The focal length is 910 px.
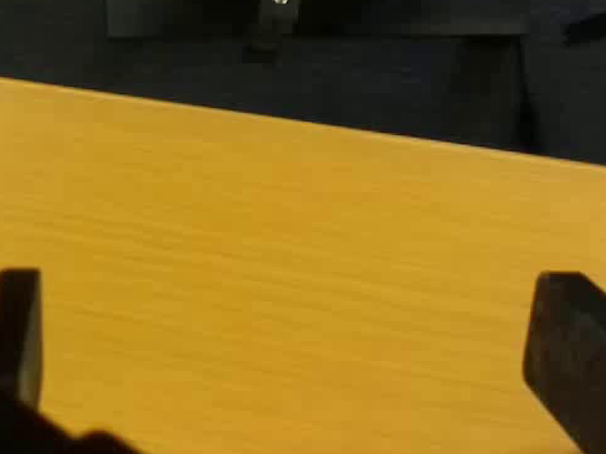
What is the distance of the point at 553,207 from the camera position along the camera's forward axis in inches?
16.89

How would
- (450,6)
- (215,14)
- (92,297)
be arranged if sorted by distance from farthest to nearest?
(215,14) > (450,6) > (92,297)

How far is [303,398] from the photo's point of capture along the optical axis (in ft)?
1.402

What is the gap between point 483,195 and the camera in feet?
1.397

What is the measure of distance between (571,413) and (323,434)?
28.1 centimetres

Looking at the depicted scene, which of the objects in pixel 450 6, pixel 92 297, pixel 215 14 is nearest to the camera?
pixel 92 297

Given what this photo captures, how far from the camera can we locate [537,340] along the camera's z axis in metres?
0.169

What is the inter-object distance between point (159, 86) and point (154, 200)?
0.890 meters

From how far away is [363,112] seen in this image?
4.263 feet

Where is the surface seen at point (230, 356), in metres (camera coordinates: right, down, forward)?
(-0.034, 0.059, 0.423)

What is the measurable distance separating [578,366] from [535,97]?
3.966ft

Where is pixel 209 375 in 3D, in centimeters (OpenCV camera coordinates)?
(-4.3, 6.8, 42.3)

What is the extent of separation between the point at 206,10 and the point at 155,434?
883 millimetres

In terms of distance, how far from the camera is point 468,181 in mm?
425

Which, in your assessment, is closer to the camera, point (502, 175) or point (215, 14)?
point (502, 175)

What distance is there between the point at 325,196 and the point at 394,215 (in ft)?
0.102

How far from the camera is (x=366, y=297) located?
42.5 centimetres

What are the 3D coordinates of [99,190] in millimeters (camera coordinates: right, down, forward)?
(-93, -17, 410)

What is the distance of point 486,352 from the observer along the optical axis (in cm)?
43.2

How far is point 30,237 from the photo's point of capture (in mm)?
409

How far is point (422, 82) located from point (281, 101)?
193mm

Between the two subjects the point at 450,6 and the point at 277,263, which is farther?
the point at 450,6
